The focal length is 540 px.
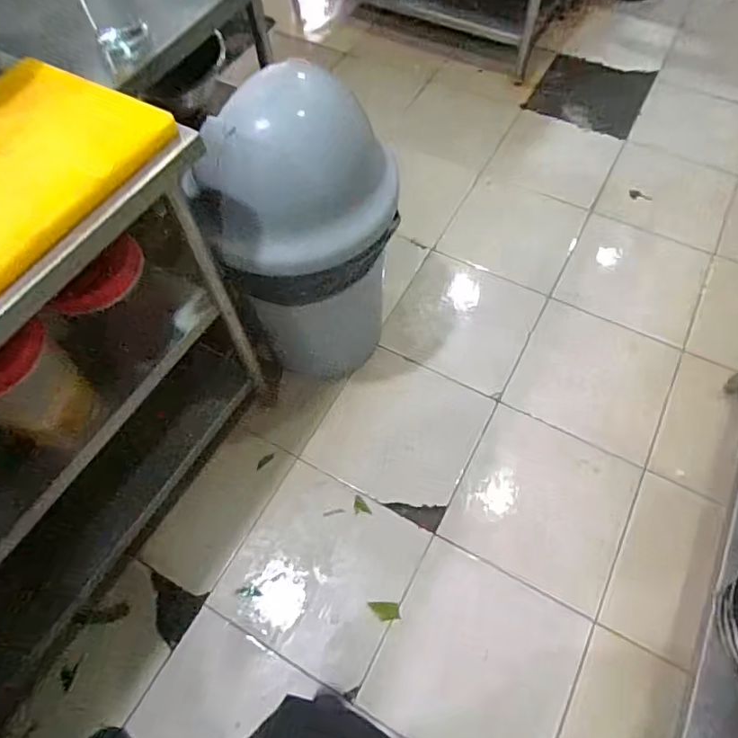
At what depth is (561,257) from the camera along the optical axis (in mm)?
1881

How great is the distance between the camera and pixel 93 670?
133.3 centimetres

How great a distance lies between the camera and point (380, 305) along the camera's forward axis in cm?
163.7

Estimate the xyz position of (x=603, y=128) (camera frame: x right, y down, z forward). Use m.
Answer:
(1.051, -1.080, 2.377)

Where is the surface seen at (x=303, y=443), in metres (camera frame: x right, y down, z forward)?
(-0.185, 0.210, 1.549)

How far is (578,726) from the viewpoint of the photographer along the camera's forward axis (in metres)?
1.215

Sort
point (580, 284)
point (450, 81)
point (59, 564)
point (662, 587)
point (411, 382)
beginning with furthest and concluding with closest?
1. point (450, 81)
2. point (580, 284)
3. point (411, 382)
4. point (662, 587)
5. point (59, 564)

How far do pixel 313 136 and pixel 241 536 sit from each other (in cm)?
100.4

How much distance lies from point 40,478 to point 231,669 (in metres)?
0.725

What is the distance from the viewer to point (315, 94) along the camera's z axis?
0.991 metres

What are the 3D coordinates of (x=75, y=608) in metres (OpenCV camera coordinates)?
(-0.686, 0.559, 1.296)

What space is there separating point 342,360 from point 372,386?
12.1 centimetres

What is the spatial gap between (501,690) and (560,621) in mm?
212

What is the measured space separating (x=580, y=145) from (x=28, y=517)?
86.32 inches

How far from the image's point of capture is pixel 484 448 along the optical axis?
1506mm

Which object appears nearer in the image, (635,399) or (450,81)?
(635,399)

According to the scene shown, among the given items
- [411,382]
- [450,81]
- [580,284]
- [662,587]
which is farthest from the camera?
[450,81]

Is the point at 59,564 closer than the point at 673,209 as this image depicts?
Yes

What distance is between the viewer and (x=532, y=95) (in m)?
2.350

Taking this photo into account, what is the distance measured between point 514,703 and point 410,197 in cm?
162.4

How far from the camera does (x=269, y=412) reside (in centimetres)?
151.0

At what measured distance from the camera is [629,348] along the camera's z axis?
66.40 inches

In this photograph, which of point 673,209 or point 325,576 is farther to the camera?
point 673,209
